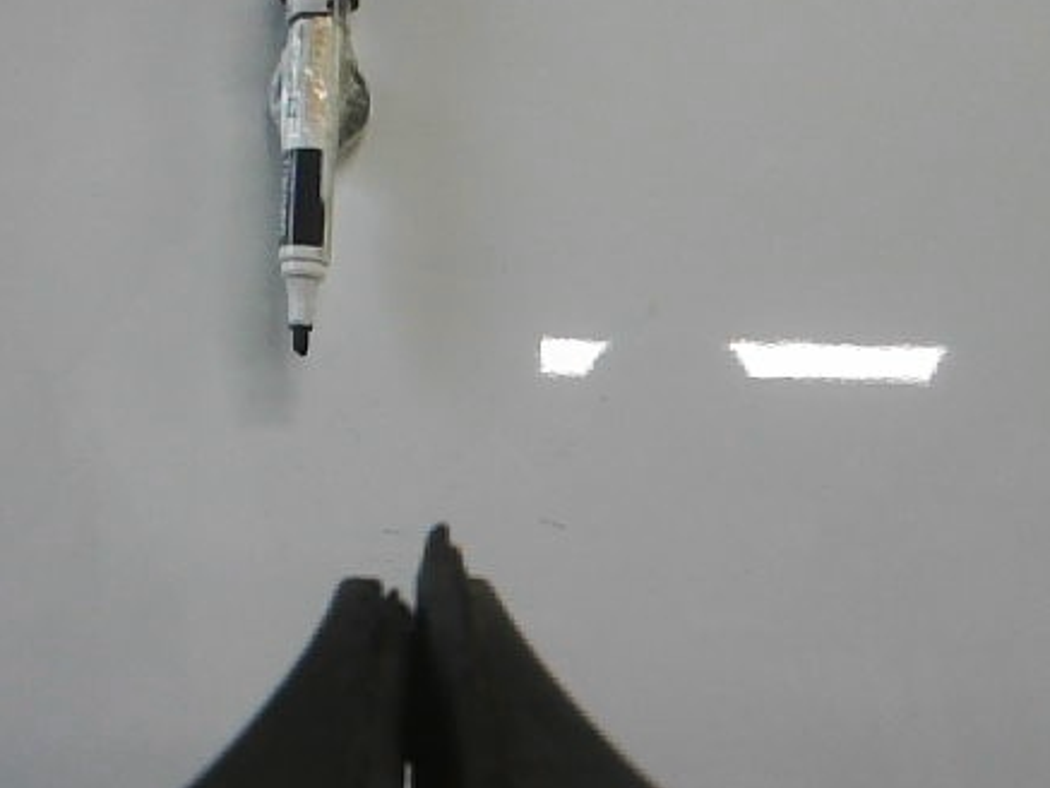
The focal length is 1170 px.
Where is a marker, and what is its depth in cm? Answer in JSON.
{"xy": [318, 99], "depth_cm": 32.8}
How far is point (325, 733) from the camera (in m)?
0.089
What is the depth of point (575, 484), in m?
0.350
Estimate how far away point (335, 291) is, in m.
0.354
